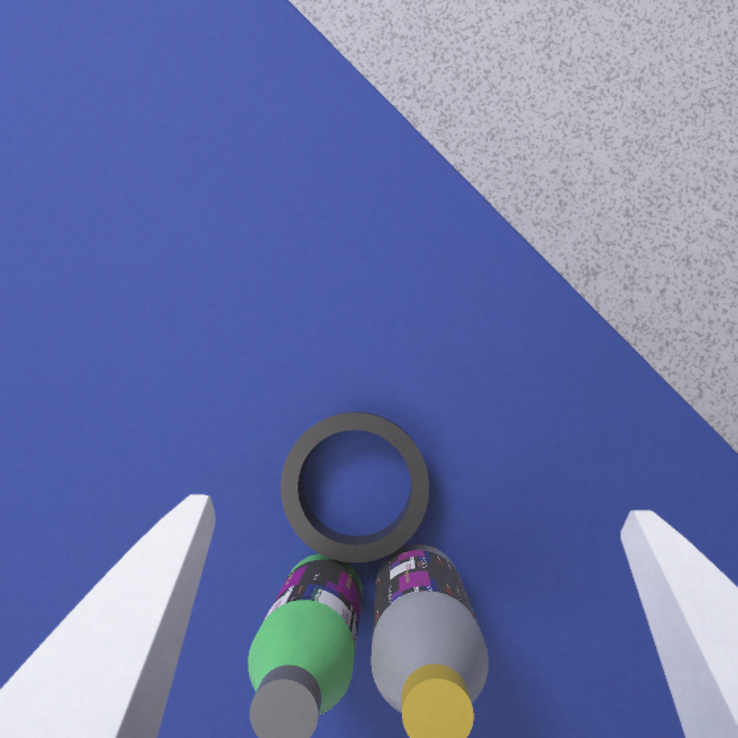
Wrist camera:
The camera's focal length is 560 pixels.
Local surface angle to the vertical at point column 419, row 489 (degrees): 90
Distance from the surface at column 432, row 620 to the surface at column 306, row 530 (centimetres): 12.3
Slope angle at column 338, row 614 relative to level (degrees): 90
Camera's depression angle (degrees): 87
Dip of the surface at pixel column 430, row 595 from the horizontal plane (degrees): 90
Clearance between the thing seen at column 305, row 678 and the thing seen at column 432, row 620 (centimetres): 0.9
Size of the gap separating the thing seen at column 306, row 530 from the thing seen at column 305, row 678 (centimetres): 0.4
